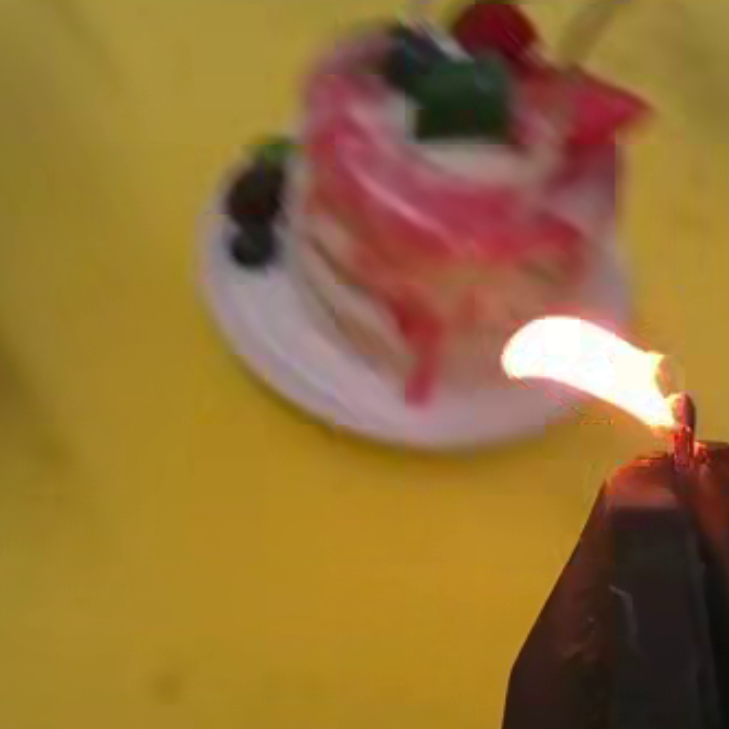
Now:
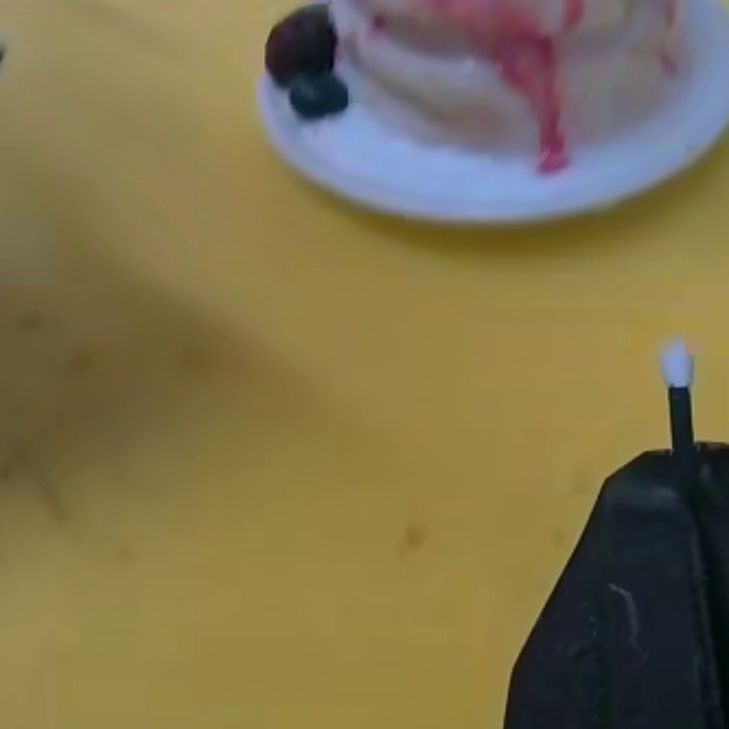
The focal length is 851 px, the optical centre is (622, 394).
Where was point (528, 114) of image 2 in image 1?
[406, 355]
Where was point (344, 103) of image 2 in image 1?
[270, 261]
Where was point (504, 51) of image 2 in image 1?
[403, 310]
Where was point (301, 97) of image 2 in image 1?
[233, 237]
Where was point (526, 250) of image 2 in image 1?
[369, 449]
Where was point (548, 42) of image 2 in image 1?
[440, 319]
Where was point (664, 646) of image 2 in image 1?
on the gripper
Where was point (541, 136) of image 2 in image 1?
[413, 377]
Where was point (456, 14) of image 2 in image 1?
[373, 271]
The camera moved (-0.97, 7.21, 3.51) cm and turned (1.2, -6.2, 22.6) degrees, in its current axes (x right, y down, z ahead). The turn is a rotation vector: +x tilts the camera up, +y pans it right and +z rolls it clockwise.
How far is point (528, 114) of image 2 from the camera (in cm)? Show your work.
Match in image 1: (406, 355)
Lens distortion: small
With the camera's turn undone = (406, 355) rotated by (-1.2, 6.2, -22.6) degrees = (504, 440)
Shift in y = 440 - 114 = 326 px
Pixels from centre = 440 - 394 = 46 px
Depth = (focal length * move down - pixels from centre * move ahead) / shift = (851 * 7.21 - 46 * 3.51) / 326 = (6135.71 - 161.46) / 326 = 5974.25 / 326 = 18.3 cm
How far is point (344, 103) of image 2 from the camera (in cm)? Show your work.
Match in image 1: (270, 261)
Lens distortion: small
With the camera's turn undone = (270, 261) rotated by (-1.2, 6.2, -22.6) degrees = (353, 406)
Shift in y = 406 - 103 = 303 px
Pixels from centre = 406 - 394 = 12 px
Depth = (focal length * move down - pixels from centre * move ahead) / shift = (851 * 7.21 - 12 * 3.51) / 303 = (6135.71 - 42.12) / 303 = 6093.59 / 303 = 20.1 cm
